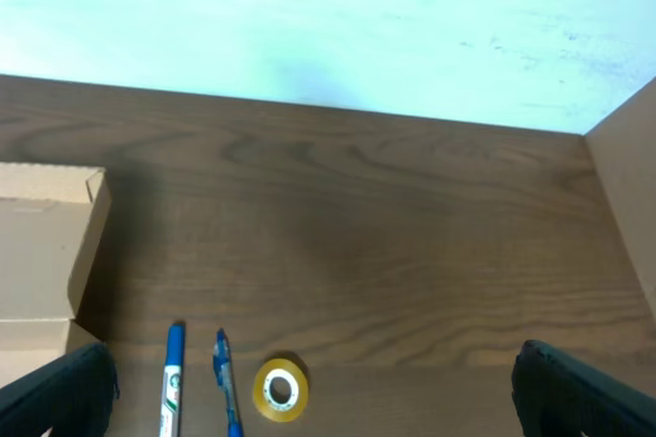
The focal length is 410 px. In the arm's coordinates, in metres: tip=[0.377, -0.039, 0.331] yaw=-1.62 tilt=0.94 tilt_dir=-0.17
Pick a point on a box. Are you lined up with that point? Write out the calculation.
Box: pixel (6, 219)
Where the gripper would land if lowered straight down: (254, 429)
Offset right in the picture ≈ -0.238 m
Offset up in the picture ≈ 0.166 m
Picture right, in the arm's axes = (cos(yaw), sin(yaw)) = (cos(-1.62), sin(-1.62)) = (-0.049, -0.999)
Picture up, in the arm's axes = (-sin(yaw), cos(yaw)) = (0.999, -0.049)
Move = offset right * picture right + offset up * picture up = -0.238 * (-0.049, -0.999) + 0.166 * (0.999, -0.049) = (0.177, 0.230) m
Target = tip + move = (0.377, -0.039) + (0.177, 0.230) = (0.554, 0.191) m
Distance to move = sqrt(0.177^2 + 0.230^2) = 0.290 m
Lined up (within 0.02 m)? 0.290 >= 0.02, so no
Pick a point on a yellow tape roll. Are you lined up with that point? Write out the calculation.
Yellow tape roll: pixel (279, 368)
Where the gripper would land if lowered straight down: (254, 429)
Offset right in the picture ≈ 0.021 m
Offset up in the picture ≈ 0.055 m
Picture right, in the arm's axes = (cos(yaw), sin(yaw)) = (cos(-1.62), sin(-1.62)) = (-0.049, -0.999)
Picture up, in the arm's axes = (-sin(yaw), cos(yaw)) = (0.999, -0.049)
Move = offset right * picture right + offset up * picture up = 0.021 * (-0.049, -0.999) + 0.055 * (0.999, -0.049) = (0.054, -0.024) m
Target = tip + move = (0.377, -0.039) + (0.054, -0.024) = (0.431, -0.063) m
Distance to move = sqrt(0.054^2 + (-0.024)^2) = 0.059 m
Lined up (within 0.02 m)? 0.059 >= 0.02, so no
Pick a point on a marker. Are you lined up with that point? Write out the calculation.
Marker: pixel (176, 346)
Where the gripper would land if lowered straight down: (254, 429)
Offset right in the picture ≈ -0.082 m
Offset up in the picture ≈ 0.072 m
Picture right, in the arm's axes = (cos(yaw), sin(yaw)) = (cos(-1.62), sin(-1.62)) = (-0.049, -0.999)
Picture up, in the arm's axes = (-sin(yaw), cos(yaw)) = (0.999, -0.049)
Move = offset right * picture right + offset up * picture up = -0.082 * (-0.049, -0.999) + 0.072 * (0.999, -0.049) = (0.076, 0.078) m
Target = tip + move = (0.377, -0.039) + (0.076, 0.078) = (0.453, 0.039) m
Distance to move = sqrt(0.076^2 + 0.078^2) = 0.109 m
Lined up (within 0.02 m)? 0.109 >= 0.02, so no
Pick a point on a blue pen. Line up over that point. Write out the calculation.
Blue pen: pixel (223, 371)
Where the gripper would land if lowered straight down: (254, 429)
Offset right in the picture ≈ -0.035 m
Offset up in the picture ≈ 0.051 m
Picture right, in the arm's axes = (cos(yaw), sin(yaw)) = (cos(-1.62), sin(-1.62)) = (-0.049, -0.999)
Picture up, in the arm's axes = (-sin(yaw), cos(yaw)) = (0.999, -0.049)
Move = offset right * picture right + offset up * picture up = -0.035 * (-0.049, -0.999) + 0.051 * (0.999, -0.049) = (0.053, 0.032) m
Target = tip + move = (0.377, -0.039) + (0.053, 0.032) = (0.430, -0.007) m
Distance to move = sqrt(0.053^2 + 0.032^2) = 0.062 m
Lined up to begin with (within 0.02 m)? 0.062 >= 0.02, so no
